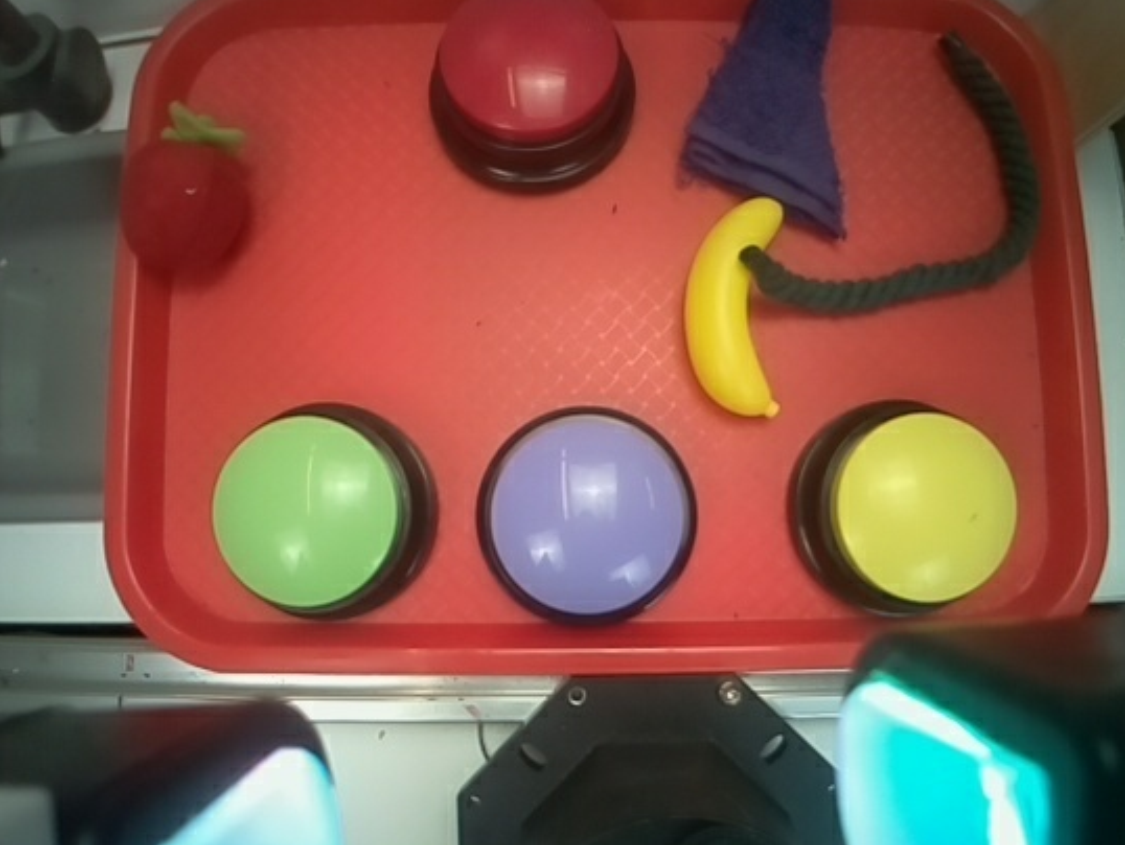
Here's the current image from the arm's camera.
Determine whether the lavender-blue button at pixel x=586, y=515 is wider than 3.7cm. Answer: Yes.
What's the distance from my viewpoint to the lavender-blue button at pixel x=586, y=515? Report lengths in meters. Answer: Roughly 0.248m.
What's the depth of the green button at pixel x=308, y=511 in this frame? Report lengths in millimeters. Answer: Roughly 245mm.
